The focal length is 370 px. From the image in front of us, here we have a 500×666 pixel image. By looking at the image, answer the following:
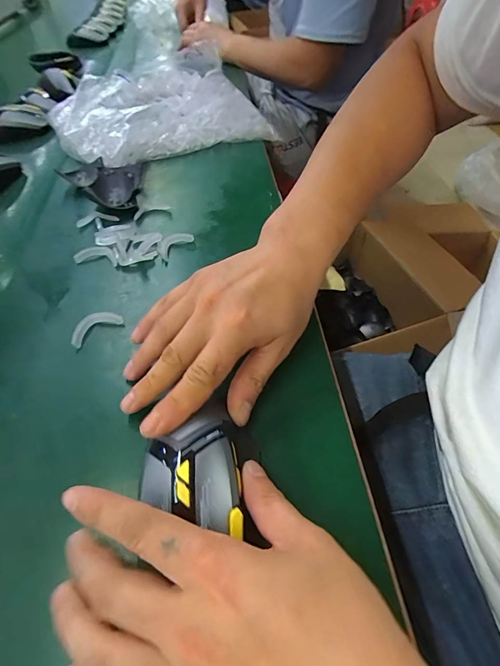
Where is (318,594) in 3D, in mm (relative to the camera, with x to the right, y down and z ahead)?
(29, 112, 156)

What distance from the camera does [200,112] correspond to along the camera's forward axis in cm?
57.6

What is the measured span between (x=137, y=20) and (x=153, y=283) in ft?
3.310

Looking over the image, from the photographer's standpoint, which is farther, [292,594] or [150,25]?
[150,25]

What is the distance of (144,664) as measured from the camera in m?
0.155

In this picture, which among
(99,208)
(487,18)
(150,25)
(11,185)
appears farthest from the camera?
(150,25)

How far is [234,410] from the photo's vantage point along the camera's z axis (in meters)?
0.263

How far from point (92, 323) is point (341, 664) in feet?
0.964

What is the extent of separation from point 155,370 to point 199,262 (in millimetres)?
169

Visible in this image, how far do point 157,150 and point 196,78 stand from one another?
0.247m

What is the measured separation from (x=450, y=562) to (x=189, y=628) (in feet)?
0.717

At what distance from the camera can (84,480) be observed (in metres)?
0.787

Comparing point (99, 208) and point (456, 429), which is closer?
point (456, 429)

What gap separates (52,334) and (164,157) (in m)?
0.333

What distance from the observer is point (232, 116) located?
582 millimetres

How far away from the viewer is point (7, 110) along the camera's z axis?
1.894 ft

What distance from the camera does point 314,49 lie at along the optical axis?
74.7cm

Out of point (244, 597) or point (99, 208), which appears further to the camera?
point (99, 208)

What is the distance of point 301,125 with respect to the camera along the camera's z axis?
2.813ft

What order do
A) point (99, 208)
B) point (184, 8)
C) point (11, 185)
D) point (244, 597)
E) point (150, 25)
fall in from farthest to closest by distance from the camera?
point (150, 25) → point (184, 8) → point (11, 185) → point (99, 208) → point (244, 597)

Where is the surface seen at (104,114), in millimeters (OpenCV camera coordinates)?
(-209, -314, 524)

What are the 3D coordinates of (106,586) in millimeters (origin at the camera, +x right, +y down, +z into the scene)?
(-69, 122, 175)

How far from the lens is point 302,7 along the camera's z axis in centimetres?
65.1
